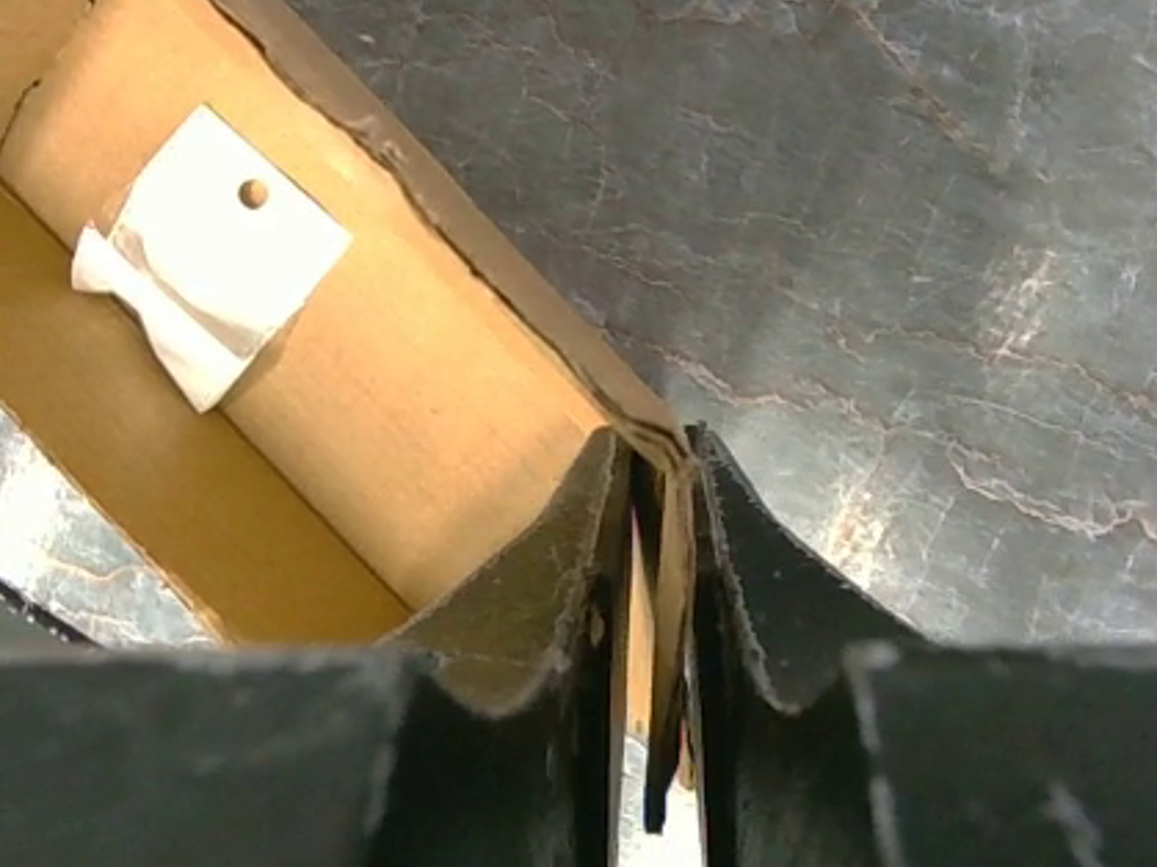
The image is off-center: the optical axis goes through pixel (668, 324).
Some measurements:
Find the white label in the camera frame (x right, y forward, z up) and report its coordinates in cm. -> (-11.4, 27.0, 1.8)
